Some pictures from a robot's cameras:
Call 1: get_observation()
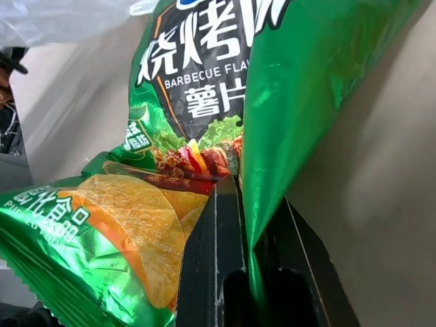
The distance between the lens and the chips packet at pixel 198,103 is 4 inches.
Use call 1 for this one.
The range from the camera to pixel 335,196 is 4 inches.
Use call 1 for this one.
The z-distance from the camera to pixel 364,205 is 4 inches.
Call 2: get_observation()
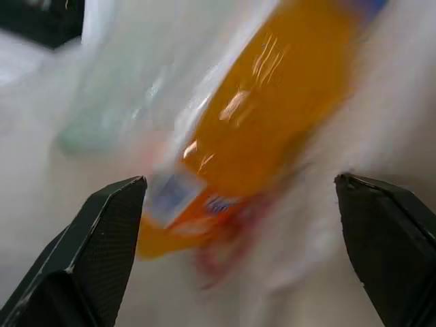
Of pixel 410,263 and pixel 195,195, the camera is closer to pixel 410,263.
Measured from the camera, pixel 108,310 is 3 inches away.
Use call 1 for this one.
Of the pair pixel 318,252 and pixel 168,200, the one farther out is pixel 168,200.
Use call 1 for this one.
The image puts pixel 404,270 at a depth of 3 inches.
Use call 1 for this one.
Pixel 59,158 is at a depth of 11 inches.
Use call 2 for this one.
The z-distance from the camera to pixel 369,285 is 3 inches.
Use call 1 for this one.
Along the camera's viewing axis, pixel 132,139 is 5 inches out.
